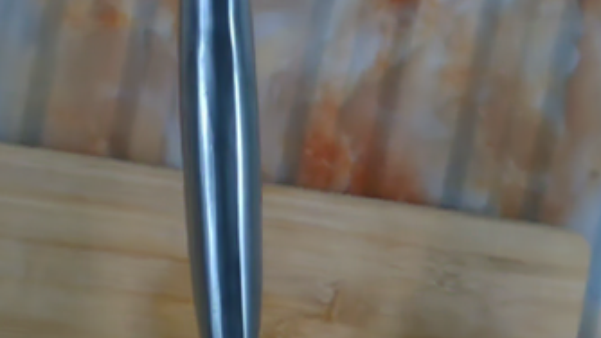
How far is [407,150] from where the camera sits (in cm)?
39.6

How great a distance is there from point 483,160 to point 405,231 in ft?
0.187

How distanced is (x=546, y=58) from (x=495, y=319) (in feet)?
0.423

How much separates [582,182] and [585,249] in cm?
3.6

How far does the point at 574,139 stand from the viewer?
411 millimetres

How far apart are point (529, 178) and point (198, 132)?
276 mm

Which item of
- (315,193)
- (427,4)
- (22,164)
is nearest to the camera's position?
(22,164)

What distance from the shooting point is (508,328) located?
387 millimetres

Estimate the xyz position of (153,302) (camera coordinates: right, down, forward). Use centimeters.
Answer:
(-6.5, 6.0, 35.7)

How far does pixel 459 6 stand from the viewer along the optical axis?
401 mm

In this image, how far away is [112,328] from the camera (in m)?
0.354

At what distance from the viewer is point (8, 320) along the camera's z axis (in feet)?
1.134

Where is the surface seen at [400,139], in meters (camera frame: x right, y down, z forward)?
(0.048, -0.014, 0.396)

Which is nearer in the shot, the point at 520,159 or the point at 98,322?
the point at 98,322

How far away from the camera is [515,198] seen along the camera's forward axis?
0.406m

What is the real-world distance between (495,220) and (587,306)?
0.071 metres

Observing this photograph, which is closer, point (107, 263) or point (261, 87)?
point (107, 263)

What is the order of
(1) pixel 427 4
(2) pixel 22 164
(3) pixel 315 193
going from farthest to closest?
1. (1) pixel 427 4
2. (3) pixel 315 193
3. (2) pixel 22 164

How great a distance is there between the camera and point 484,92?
0.403 m

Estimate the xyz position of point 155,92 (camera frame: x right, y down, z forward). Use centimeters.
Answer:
(-6.7, -3.6, 37.5)

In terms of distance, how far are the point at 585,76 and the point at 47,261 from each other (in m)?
0.271

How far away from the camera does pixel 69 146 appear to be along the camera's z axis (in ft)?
1.206

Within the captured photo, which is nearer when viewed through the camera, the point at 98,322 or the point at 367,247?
the point at 98,322
